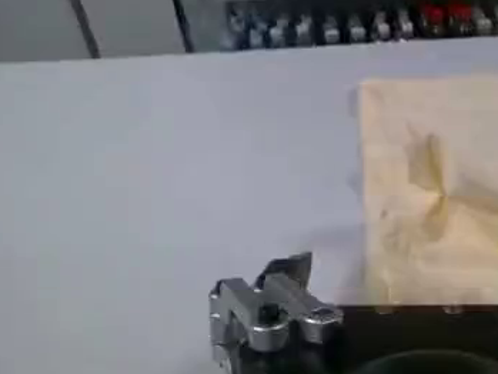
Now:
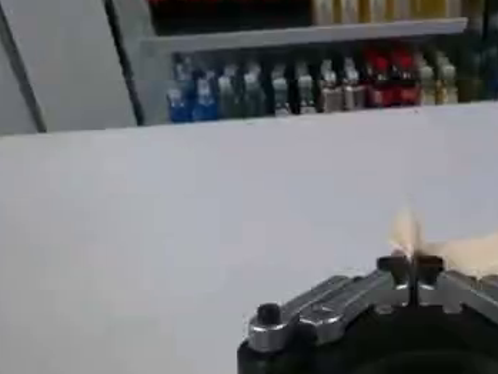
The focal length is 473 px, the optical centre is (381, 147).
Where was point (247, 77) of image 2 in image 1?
[299, 28]
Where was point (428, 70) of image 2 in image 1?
[487, 23]
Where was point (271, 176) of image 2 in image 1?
[321, 98]
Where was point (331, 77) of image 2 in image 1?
[385, 29]
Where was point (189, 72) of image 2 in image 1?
[242, 23]
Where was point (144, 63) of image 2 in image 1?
[199, 11]
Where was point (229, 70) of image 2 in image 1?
[281, 21]
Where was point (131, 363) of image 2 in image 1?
[167, 263]
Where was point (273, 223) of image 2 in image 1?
[321, 140]
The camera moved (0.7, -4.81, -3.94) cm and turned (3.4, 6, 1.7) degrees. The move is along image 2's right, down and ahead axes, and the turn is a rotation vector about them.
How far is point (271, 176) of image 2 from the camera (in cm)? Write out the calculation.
In image 1: (321, 98)
Lens distortion: small
Corrected for the turn = (321, 98) rotated by (-3.4, -6, -1.7) degrees = (269, 128)
Disparity in y = 128 - 176 = -48 px
Pixels from centre = 128 - 147 = -19 px
Depth = (focal length × move down - pixels from centre × move ahead) / disparity = (473 × (-4.81) - (-19) × (-3.94)) / (-48) = (-2275.13 - 74.86) / (-48) = -2349.99 / (-48) = 49.0 cm
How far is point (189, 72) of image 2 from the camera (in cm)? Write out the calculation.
In image 1: (242, 23)
Lens distortion: small
Corrected for the turn = (242, 23) rotated by (-3.4, -6, -1.7) degrees = (185, 54)
Disparity in y = 54 - 72 = -18 px
Pixels from centre = 54 - 147 = -93 px
Depth = (focal length × move down - pixels from centre × move ahead) / disparity = (473 × (-4.81) - (-93) × (-3.94)) / (-18) = (-2275.13 - 366.42) / (-18) = -2641.55 / (-18) = 146.8 cm
